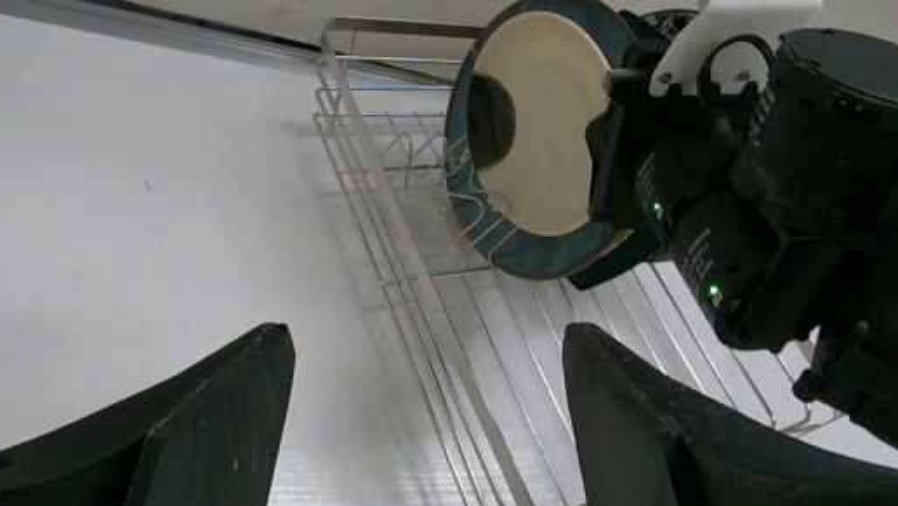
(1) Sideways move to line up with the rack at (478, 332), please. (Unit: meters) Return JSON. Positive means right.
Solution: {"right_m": 0.028}
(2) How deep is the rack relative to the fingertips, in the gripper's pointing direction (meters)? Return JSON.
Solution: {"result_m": 0.214}
